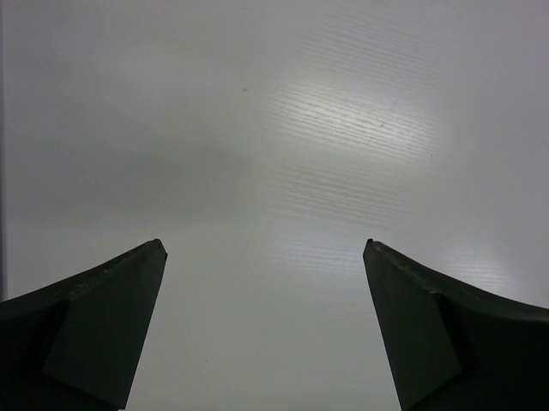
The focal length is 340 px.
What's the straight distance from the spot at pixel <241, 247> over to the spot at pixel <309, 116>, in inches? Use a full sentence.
The distance from the spot at pixel <241, 247> to the spot at pixel <309, 116> is 4.9 inches.
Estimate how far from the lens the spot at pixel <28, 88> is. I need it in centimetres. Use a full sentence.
The spot at pixel <28, 88> has a depth from the camera of 22.5 centimetres.
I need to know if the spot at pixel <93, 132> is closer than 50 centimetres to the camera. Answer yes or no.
yes
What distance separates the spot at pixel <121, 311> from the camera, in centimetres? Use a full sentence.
The spot at pixel <121, 311> sits 10.8 centimetres from the camera.
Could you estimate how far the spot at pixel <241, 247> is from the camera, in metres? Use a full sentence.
In camera coordinates, the spot at pixel <241, 247> has a depth of 0.294 metres.
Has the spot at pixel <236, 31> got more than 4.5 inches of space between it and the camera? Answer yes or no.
yes
